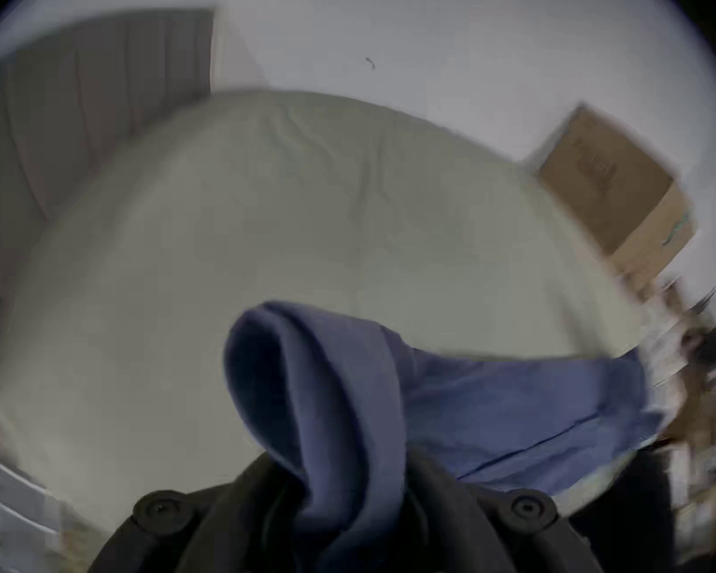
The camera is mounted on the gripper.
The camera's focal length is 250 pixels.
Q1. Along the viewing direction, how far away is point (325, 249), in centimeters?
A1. Looks like 29.3 cm.

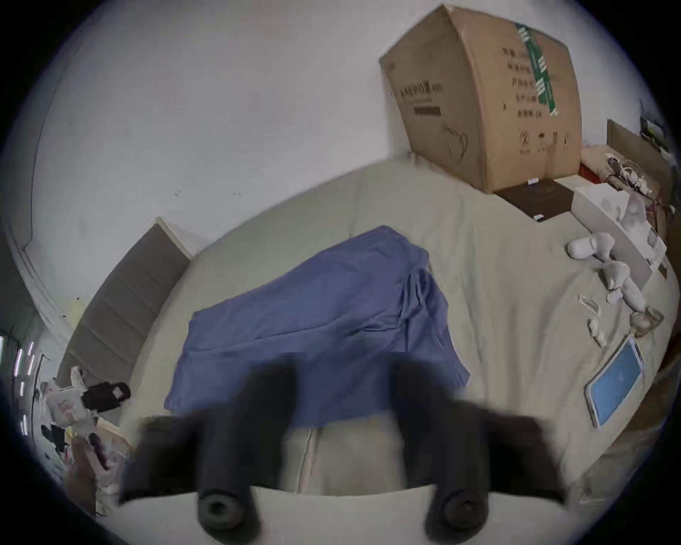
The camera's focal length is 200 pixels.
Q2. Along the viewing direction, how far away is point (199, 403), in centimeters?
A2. Looks like 29.5 cm.

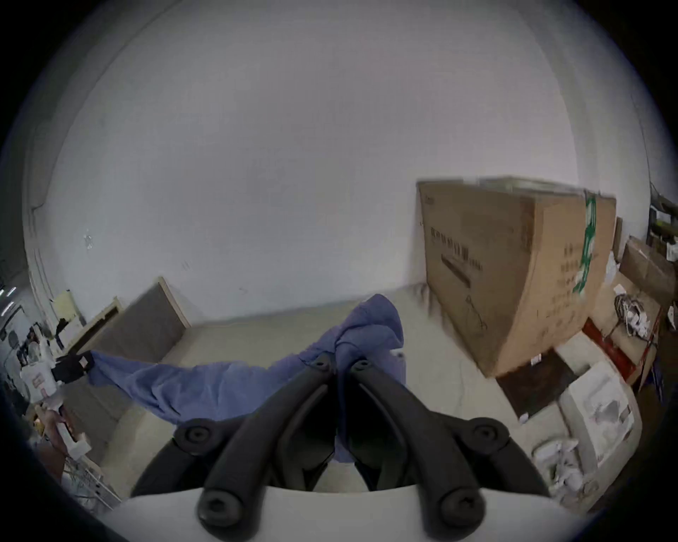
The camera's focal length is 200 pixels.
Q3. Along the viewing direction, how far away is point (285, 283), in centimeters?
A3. Looks like 97.8 cm.

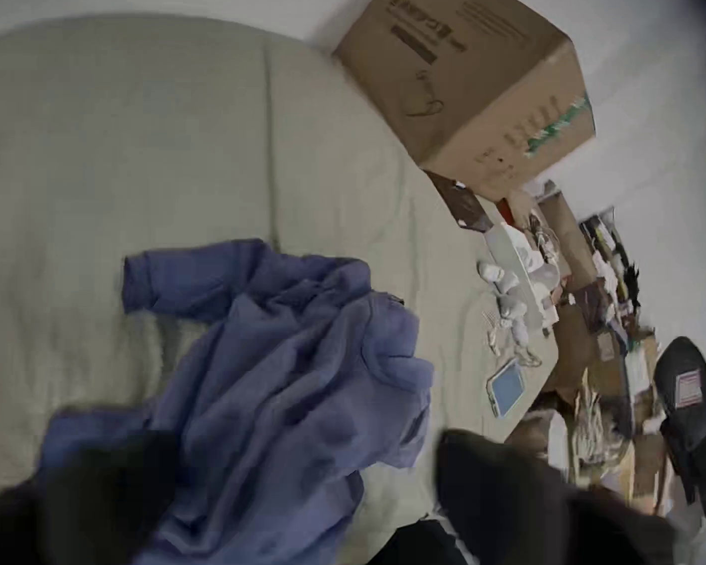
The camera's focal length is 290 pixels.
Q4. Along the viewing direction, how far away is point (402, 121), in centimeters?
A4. Looks like 68.2 cm.

